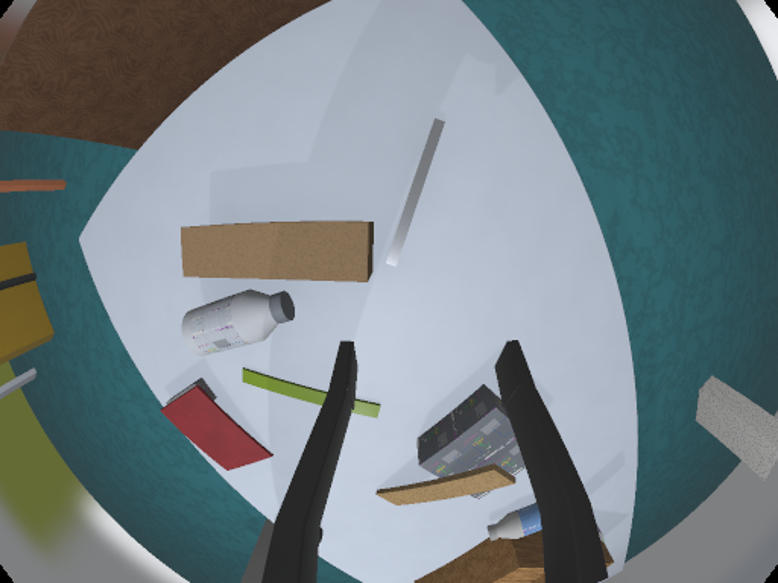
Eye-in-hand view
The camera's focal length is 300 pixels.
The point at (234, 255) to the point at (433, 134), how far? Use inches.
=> 9 inches.
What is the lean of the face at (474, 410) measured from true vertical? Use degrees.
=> 0°.
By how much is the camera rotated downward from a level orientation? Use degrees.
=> 77°.
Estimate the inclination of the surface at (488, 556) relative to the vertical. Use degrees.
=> 0°.
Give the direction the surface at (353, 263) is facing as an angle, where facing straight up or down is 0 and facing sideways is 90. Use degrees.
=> 0°.
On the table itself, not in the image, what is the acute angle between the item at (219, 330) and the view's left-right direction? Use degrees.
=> 16°.
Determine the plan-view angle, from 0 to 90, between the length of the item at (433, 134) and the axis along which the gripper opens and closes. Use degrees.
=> 72°.
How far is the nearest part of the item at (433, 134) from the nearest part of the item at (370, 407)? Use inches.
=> 6 inches.
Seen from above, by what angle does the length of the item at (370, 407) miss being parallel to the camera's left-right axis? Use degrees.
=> 13°.
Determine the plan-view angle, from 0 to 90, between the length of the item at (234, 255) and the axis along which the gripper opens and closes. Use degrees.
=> 1°.
